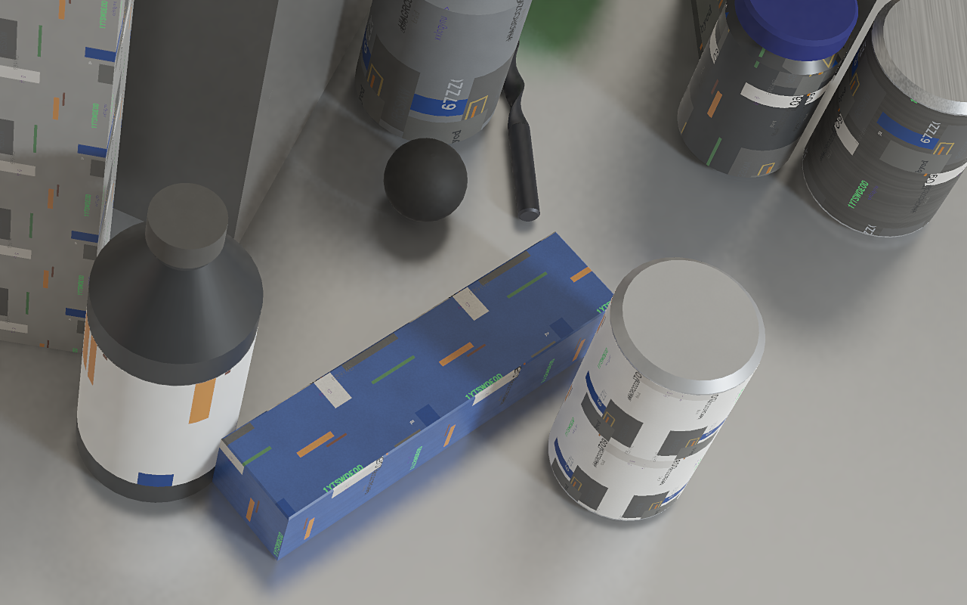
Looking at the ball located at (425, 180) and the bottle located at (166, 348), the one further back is the ball.
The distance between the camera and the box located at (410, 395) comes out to 930 millimeters.
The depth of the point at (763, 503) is 984 millimeters.
